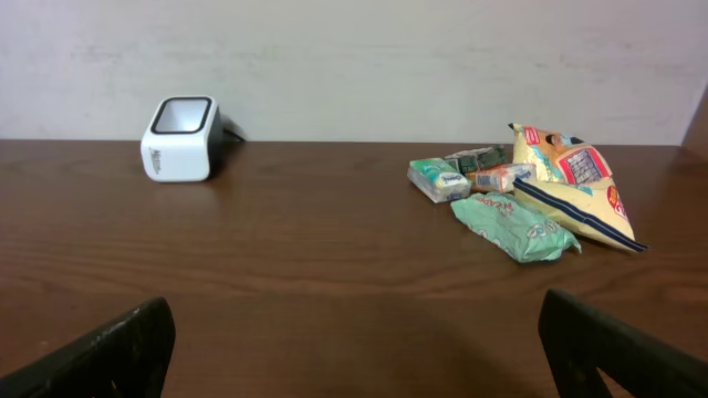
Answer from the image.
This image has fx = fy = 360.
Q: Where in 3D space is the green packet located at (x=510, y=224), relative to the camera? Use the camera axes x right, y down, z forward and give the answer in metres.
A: (0.160, 0.027, 0.358)
